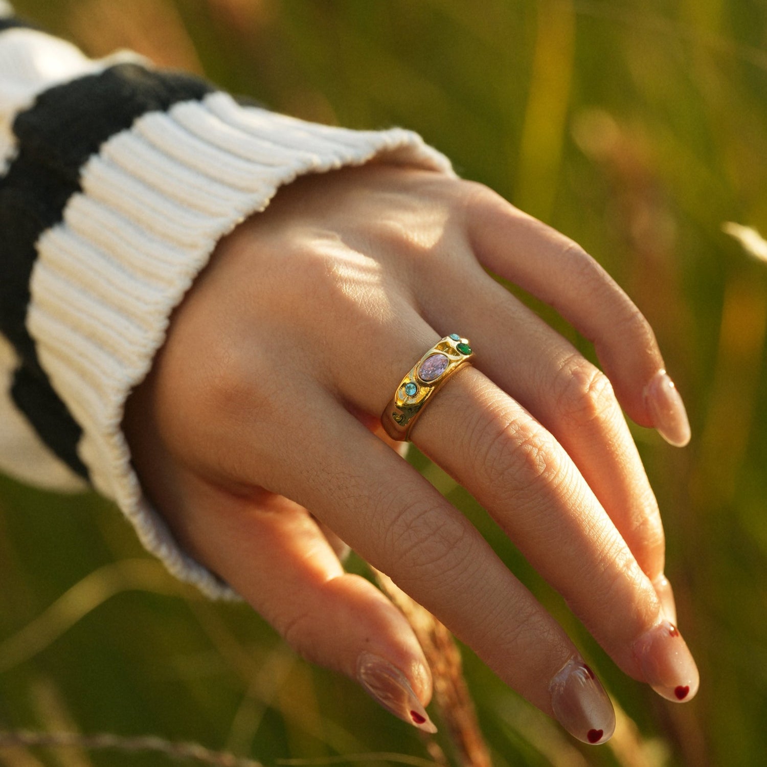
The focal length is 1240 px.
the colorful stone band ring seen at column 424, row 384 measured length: 2 centimeters
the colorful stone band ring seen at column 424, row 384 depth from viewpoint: 20 centimeters
